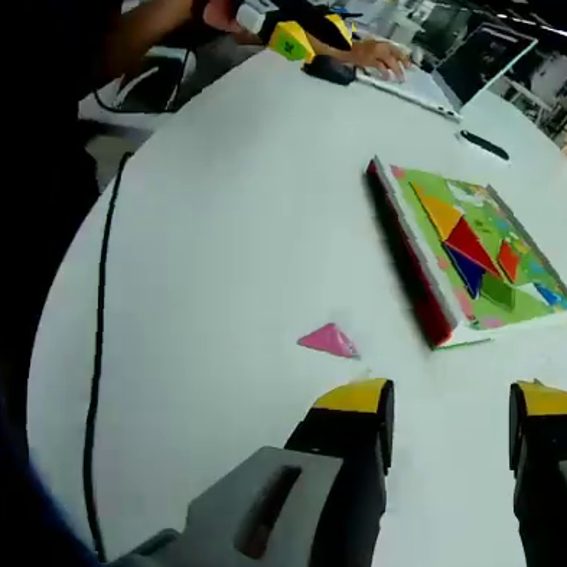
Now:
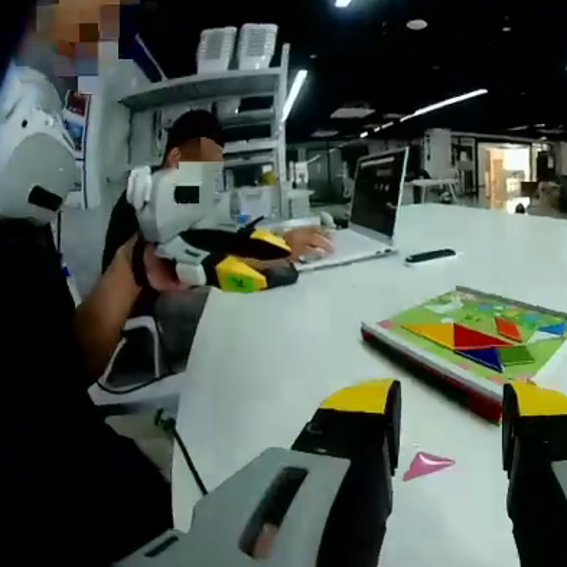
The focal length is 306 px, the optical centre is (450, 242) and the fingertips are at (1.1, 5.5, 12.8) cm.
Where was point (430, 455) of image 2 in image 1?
[341, 333]
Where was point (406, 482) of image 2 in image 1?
[299, 347]
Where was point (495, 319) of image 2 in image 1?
[503, 243]
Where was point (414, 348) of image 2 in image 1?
[407, 213]
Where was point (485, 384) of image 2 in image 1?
[450, 299]
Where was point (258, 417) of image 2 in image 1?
[220, 188]
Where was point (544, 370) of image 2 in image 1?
[513, 328]
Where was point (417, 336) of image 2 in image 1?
[418, 202]
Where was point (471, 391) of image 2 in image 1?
[432, 299]
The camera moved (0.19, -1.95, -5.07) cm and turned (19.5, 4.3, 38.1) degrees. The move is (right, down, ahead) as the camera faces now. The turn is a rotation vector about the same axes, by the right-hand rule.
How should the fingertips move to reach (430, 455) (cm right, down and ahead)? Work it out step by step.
Match in image 1: (341, 333)
Lens distortion: too large to triangulate
Estimated depth ~ 19.3 cm
Right of the camera ~ -1.6 cm
Down from the camera ~ 16.3 cm
Offset = (right, down, depth) - fingertips = (-1.6, 16.3, 19.3) - (1.1, 5.5, 12.8) = (-2.7, 10.8, 6.5) cm
Between the fingers? no
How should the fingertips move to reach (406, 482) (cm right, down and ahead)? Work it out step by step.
Match in image 1: (299, 347)
Lens distortion: too large to triangulate
Estimated depth ~ 16.6 cm
Right of the camera ~ -3.1 cm
Down from the camera ~ 17.1 cm
Offset = (right, down, depth) - fingertips = (-3.1, 17.1, 16.6) - (1.1, 5.5, 12.8) = (-4.2, 11.6, 3.8) cm
Between the fingers? no
